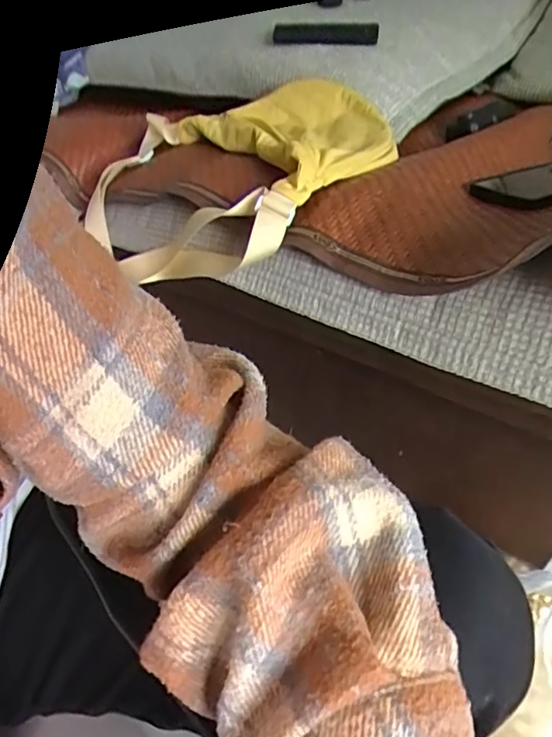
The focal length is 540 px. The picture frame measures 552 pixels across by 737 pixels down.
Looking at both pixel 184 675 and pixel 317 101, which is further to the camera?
pixel 317 101

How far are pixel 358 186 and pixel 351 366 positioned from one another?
0.195 meters

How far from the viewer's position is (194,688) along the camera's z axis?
201mm

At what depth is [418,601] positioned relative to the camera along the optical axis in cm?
18.4

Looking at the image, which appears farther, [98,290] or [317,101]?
[317,101]

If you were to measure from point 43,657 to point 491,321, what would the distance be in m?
0.410

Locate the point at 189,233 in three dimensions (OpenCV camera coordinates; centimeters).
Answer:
(-10.2, -16.0, 63.8)

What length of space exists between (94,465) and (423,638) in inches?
5.13

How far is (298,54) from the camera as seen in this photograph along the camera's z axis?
2.580ft

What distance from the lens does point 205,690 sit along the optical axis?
0.669 feet

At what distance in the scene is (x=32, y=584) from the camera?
0.347 m

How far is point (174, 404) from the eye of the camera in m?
0.207

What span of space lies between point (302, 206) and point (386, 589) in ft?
1.510

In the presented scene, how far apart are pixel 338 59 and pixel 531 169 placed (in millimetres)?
311

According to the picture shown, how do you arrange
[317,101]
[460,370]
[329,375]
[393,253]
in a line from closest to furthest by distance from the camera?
[460,370], [393,253], [329,375], [317,101]

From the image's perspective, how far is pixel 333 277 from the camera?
1.760 feet

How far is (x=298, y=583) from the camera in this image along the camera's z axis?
18.5cm

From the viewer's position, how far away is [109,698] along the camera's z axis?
310 mm

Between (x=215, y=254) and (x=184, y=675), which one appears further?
(x=215, y=254)

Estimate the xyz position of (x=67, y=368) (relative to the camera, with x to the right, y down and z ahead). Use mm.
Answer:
(-75, 0, 194)

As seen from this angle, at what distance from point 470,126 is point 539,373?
1.418ft

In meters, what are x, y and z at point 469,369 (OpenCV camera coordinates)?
(0.166, 0.001, 0.464)

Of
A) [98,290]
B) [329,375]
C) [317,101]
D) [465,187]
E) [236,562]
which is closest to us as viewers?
[236,562]
